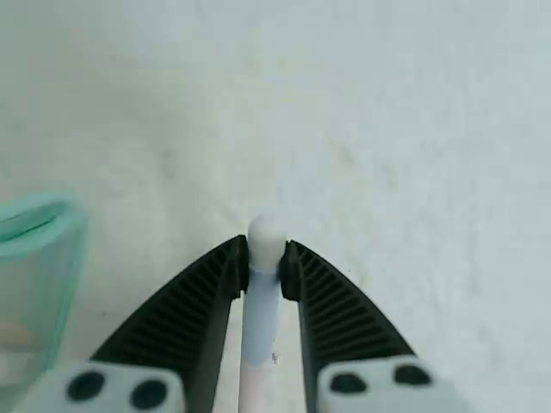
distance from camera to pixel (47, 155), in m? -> It's roughly 0.218 m from the lens.
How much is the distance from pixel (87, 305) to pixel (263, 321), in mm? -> approx 146 mm
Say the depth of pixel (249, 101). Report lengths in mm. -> I'd say 202 mm.
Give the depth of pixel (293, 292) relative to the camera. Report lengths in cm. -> About 12.6 cm.
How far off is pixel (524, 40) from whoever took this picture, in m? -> Maybe 0.187 m.
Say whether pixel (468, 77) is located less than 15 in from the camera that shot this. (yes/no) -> Yes
